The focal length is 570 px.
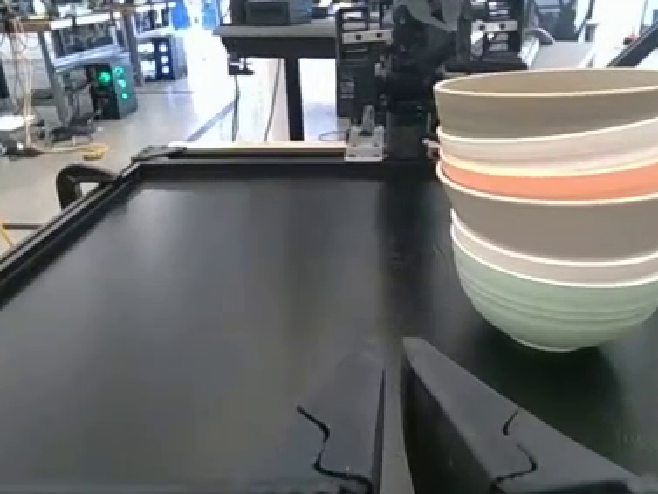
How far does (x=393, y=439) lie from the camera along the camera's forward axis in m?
0.323

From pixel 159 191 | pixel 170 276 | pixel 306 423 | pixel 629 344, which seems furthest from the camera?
pixel 159 191

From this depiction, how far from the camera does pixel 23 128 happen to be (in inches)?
149.92

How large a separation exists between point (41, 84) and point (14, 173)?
119.1 centimetres

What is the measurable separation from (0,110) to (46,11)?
31.35 inches

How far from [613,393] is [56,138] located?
4332mm

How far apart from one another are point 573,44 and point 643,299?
1.270 metres

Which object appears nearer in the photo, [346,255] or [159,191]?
[346,255]

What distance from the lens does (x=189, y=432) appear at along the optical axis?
1.102 feet

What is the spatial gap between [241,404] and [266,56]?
41.26 inches

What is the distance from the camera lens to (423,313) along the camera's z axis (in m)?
0.443

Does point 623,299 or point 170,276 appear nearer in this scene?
point 623,299

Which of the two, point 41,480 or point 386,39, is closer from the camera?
point 41,480

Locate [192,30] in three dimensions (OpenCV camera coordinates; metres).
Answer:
(-1.345, -2.140, 5.691)

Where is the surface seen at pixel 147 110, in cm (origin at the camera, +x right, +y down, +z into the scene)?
(-148.3, -111.1, 468.9)

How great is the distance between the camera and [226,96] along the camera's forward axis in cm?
501.1

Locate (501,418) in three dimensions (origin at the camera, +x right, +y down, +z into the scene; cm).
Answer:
(2.2, 2.2, 7.1)

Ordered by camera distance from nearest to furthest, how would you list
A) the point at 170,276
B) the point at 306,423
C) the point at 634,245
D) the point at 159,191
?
the point at 306,423 < the point at 634,245 < the point at 170,276 < the point at 159,191

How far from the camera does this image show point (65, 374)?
0.390 m

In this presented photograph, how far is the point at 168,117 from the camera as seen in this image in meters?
4.400

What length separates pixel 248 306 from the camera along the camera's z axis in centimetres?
46.2

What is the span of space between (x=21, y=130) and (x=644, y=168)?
4205mm

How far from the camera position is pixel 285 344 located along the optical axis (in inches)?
16.21
